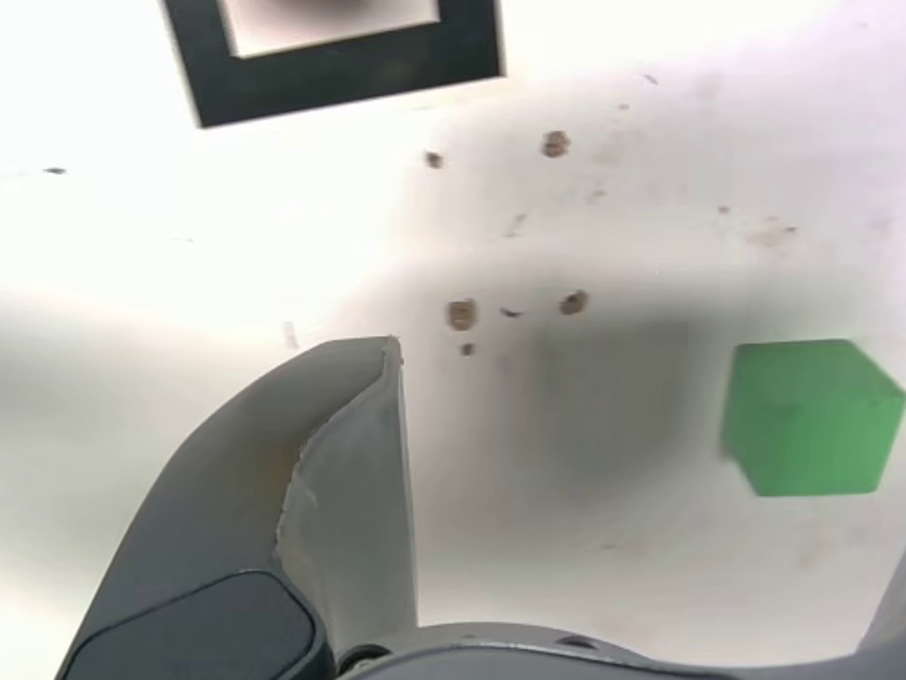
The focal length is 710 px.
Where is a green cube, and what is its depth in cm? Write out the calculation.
Location: (812, 417)
Edges: (724, 417), (901, 417)
Size in the image = 901 - 724 = 177 px
True size ≈ 5.8 cm
Distance = focal length × true size / size in the image = 710 × 5.8 / 177 = 23.3 cm
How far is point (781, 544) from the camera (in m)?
0.306
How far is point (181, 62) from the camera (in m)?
0.216
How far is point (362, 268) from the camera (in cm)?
24.9
